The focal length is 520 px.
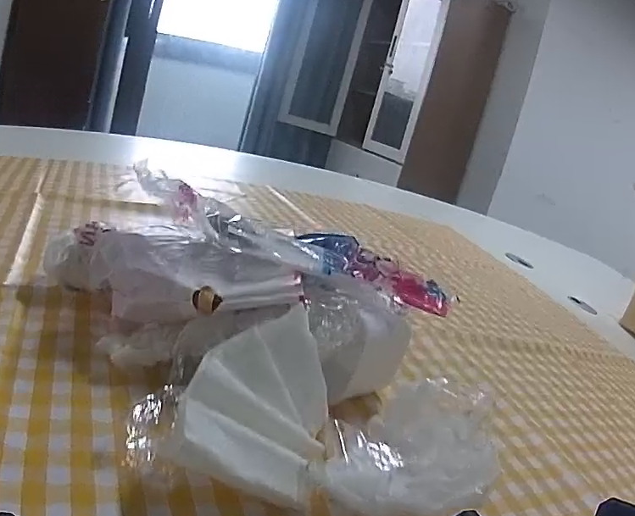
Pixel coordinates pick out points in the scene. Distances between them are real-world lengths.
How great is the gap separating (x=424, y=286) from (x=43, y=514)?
0.827ft

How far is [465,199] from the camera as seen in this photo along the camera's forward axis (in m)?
2.850

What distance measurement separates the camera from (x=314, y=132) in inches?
141.52

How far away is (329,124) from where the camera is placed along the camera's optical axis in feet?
11.475

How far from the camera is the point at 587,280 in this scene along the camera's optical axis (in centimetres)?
122.7

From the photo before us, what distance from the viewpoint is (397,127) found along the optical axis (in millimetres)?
2848

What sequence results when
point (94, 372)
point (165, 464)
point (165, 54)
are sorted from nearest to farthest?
1. point (165, 464)
2. point (94, 372)
3. point (165, 54)

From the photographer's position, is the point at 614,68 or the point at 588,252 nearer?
the point at 614,68

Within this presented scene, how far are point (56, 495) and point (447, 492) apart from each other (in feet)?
0.560

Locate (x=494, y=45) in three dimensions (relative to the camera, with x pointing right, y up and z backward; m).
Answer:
(1.011, 1.232, -2.654)

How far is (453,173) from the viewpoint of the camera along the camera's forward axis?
112.46 inches

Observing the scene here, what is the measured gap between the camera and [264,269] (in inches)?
11.64

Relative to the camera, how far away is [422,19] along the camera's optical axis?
9.003 ft

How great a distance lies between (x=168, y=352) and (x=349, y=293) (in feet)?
0.362

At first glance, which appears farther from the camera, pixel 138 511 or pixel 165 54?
pixel 165 54

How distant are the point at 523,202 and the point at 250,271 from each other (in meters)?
2.705

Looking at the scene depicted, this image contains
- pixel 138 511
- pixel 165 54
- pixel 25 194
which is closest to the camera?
pixel 138 511

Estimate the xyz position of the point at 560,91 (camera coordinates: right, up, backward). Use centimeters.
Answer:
(133.2, 96.7, -253.5)

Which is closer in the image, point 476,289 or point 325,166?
point 476,289

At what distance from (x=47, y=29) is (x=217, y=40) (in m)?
1.698

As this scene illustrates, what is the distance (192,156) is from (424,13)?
2254 mm

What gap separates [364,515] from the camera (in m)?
0.201

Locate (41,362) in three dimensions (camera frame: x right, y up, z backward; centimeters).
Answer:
(-15.6, -5.5, -26.2)
